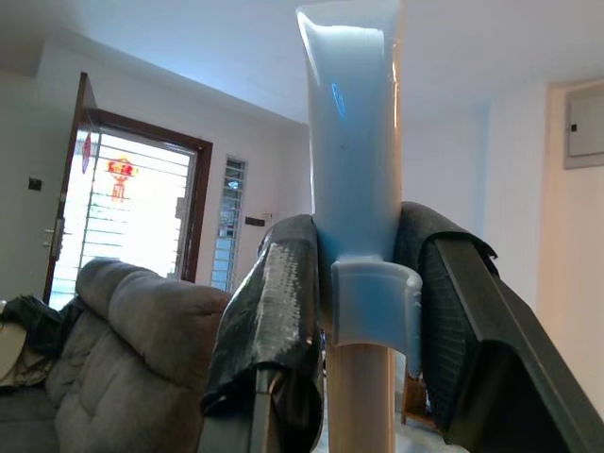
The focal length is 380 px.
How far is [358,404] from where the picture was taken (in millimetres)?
97

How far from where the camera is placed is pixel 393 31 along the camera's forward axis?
0.083 m

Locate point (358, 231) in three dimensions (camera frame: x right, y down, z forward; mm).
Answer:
(12, 2, 83)

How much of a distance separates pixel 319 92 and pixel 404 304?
0.047 m

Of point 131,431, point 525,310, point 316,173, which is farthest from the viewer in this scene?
point 131,431

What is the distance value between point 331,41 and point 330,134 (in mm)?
19

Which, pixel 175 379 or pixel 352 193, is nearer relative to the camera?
pixel 352 193

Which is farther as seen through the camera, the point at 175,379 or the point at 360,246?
the point at 175,379

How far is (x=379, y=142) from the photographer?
0.083 metres

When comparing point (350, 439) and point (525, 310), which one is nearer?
point (525, 310)

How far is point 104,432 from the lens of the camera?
0.873m

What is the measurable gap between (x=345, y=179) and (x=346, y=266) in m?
0.019

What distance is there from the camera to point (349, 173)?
0.270ft

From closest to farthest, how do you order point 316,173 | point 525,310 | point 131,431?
1. point 525,310
2. point 316,173
3. point 131,431

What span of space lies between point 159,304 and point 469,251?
965mm

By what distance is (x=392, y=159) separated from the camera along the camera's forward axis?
84mm

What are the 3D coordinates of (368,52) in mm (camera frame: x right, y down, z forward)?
(14, -36, 82)

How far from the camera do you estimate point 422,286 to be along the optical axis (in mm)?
71

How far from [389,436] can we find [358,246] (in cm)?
5.6

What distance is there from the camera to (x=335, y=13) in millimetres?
82

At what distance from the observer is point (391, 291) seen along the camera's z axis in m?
0.073

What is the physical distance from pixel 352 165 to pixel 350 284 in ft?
0.082

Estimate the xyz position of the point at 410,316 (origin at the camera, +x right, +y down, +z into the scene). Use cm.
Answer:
(2.0, 1.7, 7.0)
